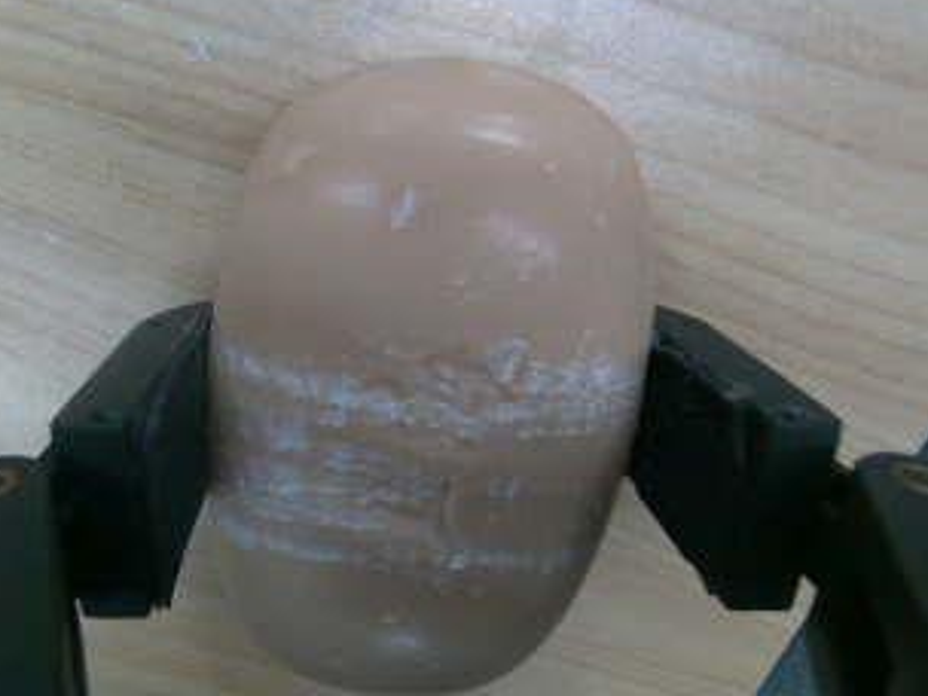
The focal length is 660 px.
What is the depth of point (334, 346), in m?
0.07
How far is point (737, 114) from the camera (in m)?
0.09
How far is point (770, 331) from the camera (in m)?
0.10
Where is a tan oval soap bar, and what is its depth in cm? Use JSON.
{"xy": [435, 319], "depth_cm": 6.6}
